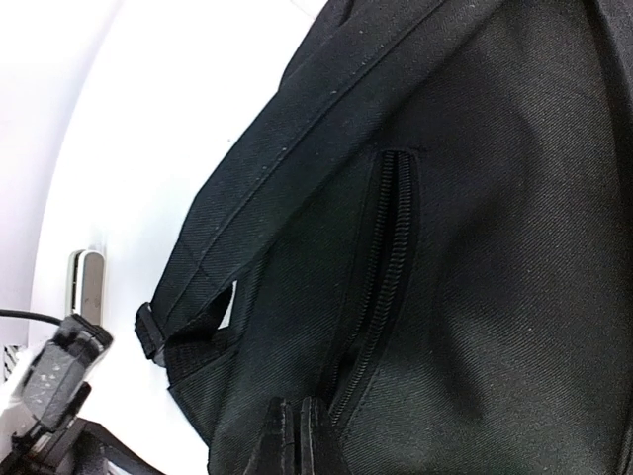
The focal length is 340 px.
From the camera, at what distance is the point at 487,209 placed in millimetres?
141

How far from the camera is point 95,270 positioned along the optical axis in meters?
0.301

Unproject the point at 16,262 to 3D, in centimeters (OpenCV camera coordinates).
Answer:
(-43.7, 3.7, 37.7)

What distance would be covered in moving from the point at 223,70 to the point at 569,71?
27.5 centimetres

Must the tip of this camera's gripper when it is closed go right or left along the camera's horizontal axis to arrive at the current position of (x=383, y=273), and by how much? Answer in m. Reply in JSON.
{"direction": "right", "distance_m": 0.032}

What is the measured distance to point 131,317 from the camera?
0.285 meters

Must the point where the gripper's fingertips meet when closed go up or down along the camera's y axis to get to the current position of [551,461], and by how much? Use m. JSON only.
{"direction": "down", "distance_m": 0.050}

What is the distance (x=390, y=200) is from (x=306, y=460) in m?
0.125

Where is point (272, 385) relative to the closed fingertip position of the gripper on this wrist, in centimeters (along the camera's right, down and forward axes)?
(-1.9, 1.5, 4.9)

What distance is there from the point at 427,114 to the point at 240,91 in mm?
174

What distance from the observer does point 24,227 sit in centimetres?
38.4

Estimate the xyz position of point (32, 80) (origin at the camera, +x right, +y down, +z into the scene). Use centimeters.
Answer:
(-41.0, -23.3, 34.9)

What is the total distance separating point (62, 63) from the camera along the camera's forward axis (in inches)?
15.25

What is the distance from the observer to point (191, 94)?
0.296m

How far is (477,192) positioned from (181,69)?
0.311 metres

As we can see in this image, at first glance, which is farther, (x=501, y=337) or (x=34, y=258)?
(x=34, y=258)

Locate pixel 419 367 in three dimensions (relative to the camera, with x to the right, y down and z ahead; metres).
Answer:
(0.050, 0.059, 0.143)

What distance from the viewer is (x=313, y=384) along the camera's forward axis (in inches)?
5.54

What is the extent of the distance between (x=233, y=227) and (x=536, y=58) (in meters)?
0.179

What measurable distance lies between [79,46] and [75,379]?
0.543m

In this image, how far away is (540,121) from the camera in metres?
0.130

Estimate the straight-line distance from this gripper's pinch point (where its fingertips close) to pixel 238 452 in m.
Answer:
0.073

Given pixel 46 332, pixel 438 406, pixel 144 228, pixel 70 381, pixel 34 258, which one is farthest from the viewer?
pixel 34 258

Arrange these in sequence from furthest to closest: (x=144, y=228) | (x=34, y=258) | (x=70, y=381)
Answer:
1. (x=34, y=258)
2. (x=144, y=228)
3. (x=70, y=381)

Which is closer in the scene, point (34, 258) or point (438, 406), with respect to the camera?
point (438, 406)

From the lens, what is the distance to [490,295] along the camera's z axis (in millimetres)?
133
